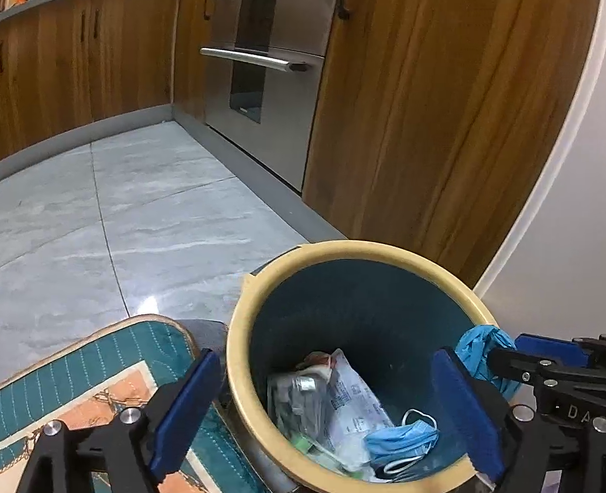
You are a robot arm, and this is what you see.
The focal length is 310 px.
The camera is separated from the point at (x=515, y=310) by 9.9 in.
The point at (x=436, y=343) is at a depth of 12.7 in.
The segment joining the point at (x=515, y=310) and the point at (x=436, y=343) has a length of 4.2 in.
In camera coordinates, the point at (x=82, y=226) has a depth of 27.1 in.
